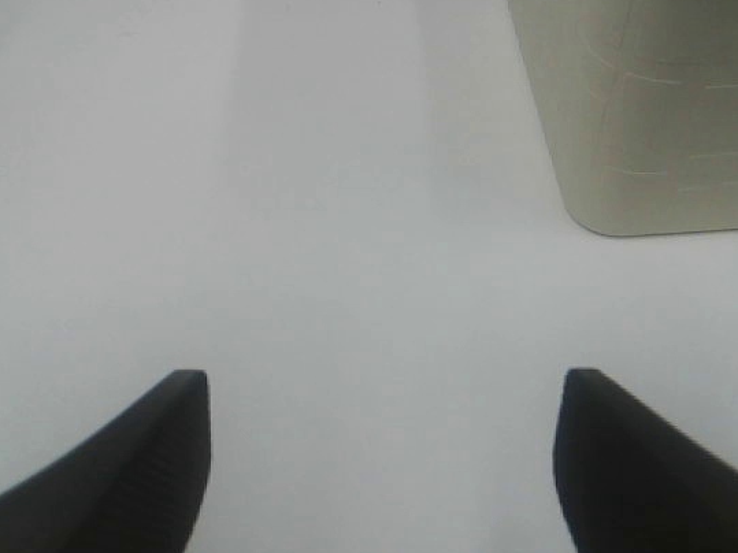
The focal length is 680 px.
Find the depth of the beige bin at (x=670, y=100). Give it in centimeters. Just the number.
34.3
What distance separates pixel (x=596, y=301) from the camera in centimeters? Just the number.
40.8
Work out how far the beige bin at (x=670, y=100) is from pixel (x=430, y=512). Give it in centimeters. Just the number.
23.8
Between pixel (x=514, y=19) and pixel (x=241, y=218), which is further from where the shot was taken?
pixel (x=514, y=19)
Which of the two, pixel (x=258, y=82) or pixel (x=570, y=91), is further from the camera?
pixel (x=258, y=82)
